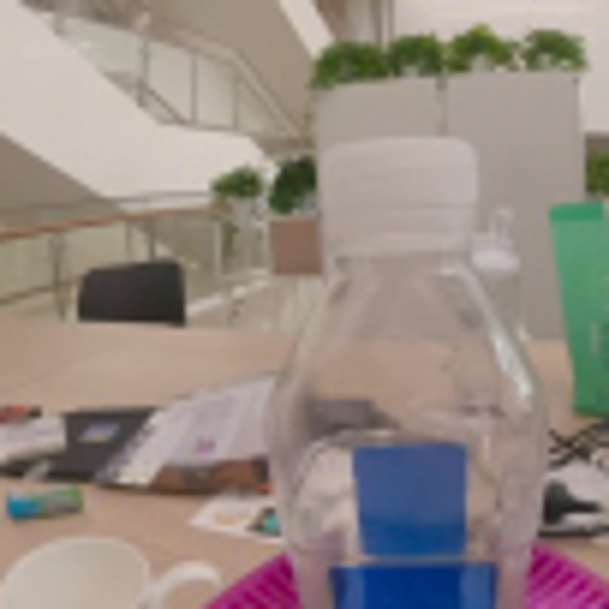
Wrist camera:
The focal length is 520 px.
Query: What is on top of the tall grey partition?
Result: Green leafy plants are on top of the partition.
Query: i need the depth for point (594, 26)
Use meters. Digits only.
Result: 6.00
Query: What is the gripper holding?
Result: Nothing that can be seen.
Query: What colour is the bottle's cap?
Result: The bottle's cap is white.
